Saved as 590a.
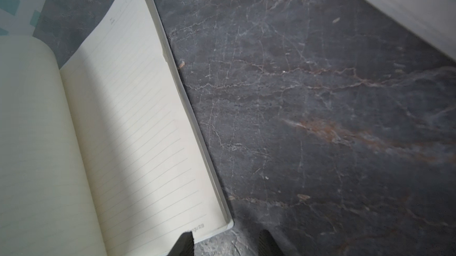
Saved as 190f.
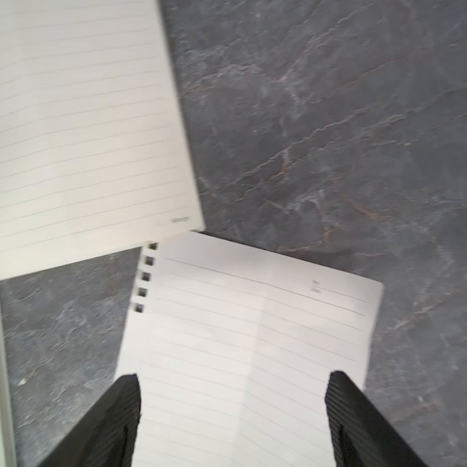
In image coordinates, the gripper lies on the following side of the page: right.
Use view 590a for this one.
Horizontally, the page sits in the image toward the left.
